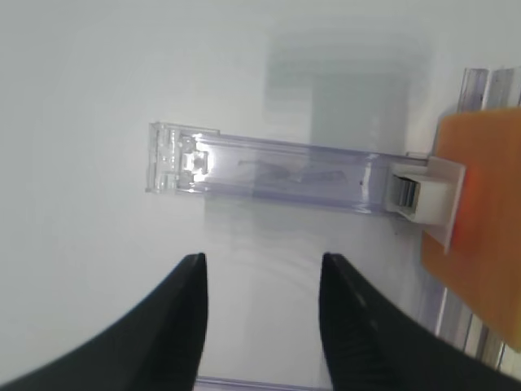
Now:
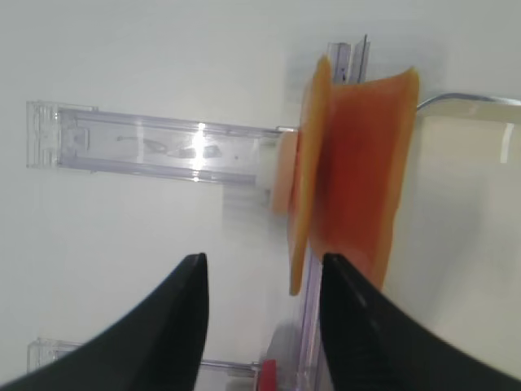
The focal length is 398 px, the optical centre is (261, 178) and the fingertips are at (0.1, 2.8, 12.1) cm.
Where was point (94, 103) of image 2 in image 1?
[215, 126]
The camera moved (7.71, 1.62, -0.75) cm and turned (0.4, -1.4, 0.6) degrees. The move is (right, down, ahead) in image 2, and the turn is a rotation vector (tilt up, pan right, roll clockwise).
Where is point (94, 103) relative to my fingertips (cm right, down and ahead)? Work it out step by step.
In image 1: (215, 126)
Lens distortion: small
Corrected for the turn = (215, 126) rotated by (-0.4, 1.4, -0.6) degrees = (224, 129)
Parallax in x = 224 − 94 = 130 px
Pixels from centre = 224 − 261 = -37 px
Depth = (focal length × move right − pixels from centre × move ahead) / parallax = (398 × 7.71 − (-37) × (-0.75)) / 130 = (3068.58 − 27.75) / 130 = 3040.83 / 130 = 23.4 cm
Right of the camera = (x − centre x) × depth / focal length = (94 − 261) × 23.4 / 398 = -9.8 cm
Down from the camera = (y − centre y) × depth / focal length = (103 − 178) × 23.4 / 398 = -4.4 cm
Offset = (right, down, depth) − fingertips = (-9.8, -4.4, 23.4) − (0.1, 2.8, 12.1) = (-9.9, -7.2, 11.3) cm
Between the fingers? no
